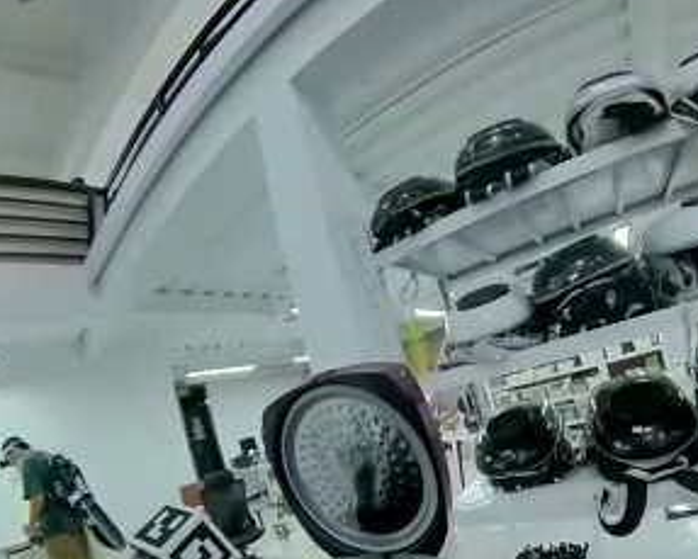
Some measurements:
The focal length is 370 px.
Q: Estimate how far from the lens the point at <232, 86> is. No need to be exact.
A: ~1.67 m
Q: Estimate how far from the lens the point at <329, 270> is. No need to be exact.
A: ~1.18 m
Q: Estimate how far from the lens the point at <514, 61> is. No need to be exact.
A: ~1.84 m
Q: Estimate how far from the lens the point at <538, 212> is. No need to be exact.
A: ~1.15 m
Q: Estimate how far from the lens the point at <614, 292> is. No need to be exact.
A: ~0.77 m
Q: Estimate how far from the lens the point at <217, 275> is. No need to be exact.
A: ~3.49 m
